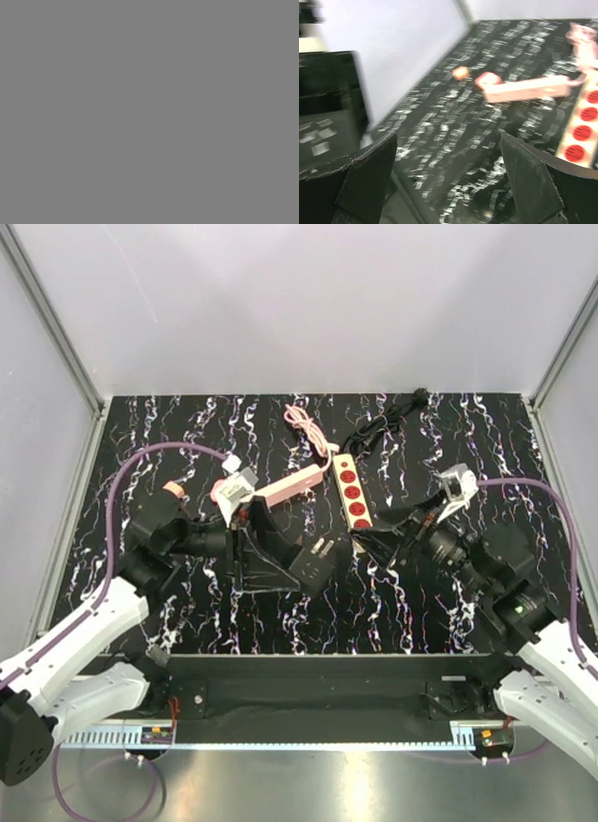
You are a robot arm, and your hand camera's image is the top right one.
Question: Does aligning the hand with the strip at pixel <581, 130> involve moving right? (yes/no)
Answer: Yes

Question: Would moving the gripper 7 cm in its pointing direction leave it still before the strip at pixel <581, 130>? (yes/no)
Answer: Yes

